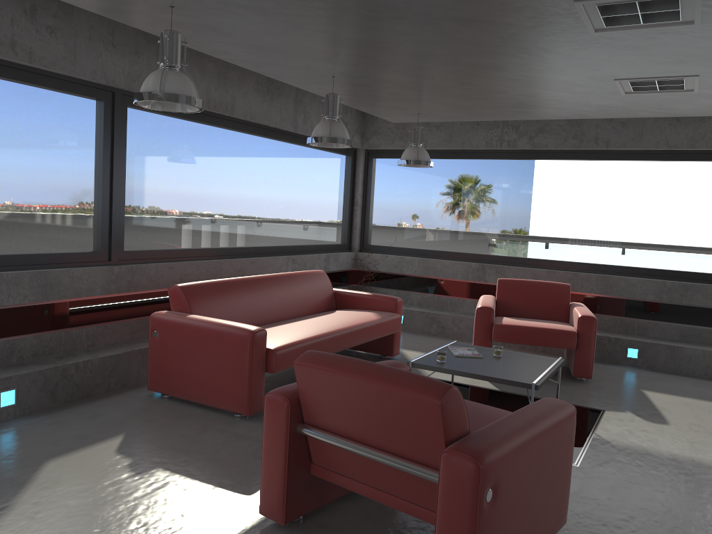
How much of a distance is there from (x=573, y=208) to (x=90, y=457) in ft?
20.2

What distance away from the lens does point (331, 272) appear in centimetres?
841

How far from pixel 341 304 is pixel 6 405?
3.46 m

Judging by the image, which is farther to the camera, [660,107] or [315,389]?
[660,107]

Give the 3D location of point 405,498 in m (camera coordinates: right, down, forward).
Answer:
(0.21, 1.00, 2.66)

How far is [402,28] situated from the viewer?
3661 mm

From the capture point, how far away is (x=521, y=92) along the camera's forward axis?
5.26 metres

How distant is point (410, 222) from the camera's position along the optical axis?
344 inches

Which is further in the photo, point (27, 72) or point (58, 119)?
point (58, 119)

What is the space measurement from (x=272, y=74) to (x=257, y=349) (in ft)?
7.54

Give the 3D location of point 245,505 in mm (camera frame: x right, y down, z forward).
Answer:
(-568, 1230, 3176)

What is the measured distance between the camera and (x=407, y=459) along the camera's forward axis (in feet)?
8.45

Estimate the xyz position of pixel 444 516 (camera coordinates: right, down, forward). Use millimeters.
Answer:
(337, 948, 2346)

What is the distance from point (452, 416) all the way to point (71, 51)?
408cm

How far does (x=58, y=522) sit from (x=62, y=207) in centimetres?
278

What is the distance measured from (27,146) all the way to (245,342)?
2.23m

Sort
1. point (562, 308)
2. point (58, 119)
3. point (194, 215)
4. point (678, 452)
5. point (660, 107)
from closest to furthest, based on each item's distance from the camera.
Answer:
point (678, 452) → point (58, 119) → point (660, 107) → point (194, 215) → point (562, 308)

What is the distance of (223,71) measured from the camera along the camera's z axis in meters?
6.19

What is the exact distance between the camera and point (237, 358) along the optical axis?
14.5 feet

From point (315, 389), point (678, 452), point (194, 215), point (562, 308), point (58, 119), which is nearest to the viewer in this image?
point (315, 389)

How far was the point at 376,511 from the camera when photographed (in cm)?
320

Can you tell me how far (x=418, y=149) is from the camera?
6553 millimetres

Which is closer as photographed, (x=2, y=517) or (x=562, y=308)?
(x=2, y=517)
